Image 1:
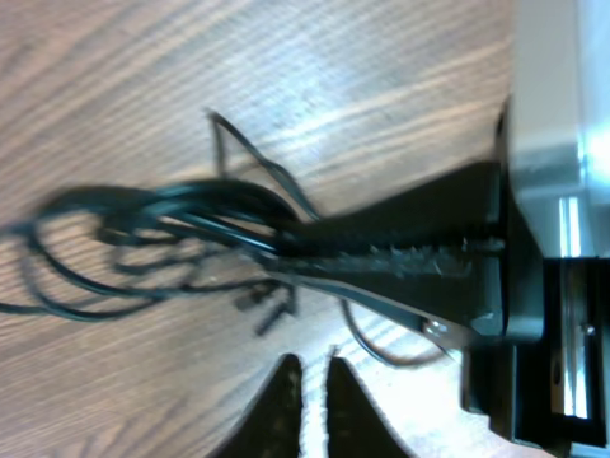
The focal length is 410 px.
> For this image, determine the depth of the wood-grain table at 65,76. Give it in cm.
29.5
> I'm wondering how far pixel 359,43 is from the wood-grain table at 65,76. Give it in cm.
21.2
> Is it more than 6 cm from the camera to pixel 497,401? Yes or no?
Yes.
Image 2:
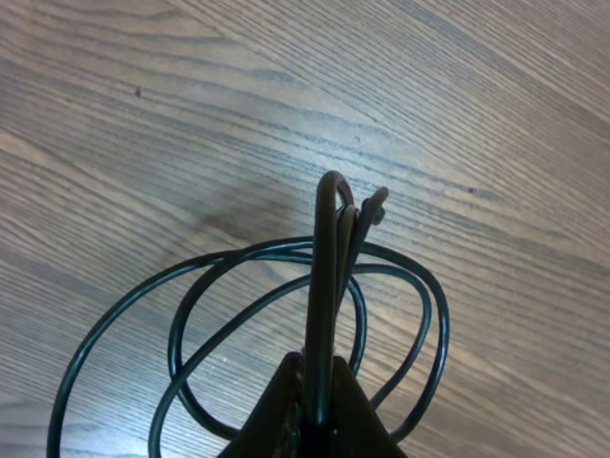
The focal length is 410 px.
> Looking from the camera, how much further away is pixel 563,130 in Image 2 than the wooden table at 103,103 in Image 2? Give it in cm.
4.4
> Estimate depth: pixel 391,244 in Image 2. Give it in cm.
31.2
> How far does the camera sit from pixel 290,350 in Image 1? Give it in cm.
33.3
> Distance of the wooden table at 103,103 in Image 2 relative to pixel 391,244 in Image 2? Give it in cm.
22.3
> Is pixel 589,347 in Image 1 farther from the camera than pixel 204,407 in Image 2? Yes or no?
No.
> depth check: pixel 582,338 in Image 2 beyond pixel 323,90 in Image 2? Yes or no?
Yes.
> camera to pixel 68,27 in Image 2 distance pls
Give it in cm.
27.0
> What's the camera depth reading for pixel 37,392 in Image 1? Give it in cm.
32.5
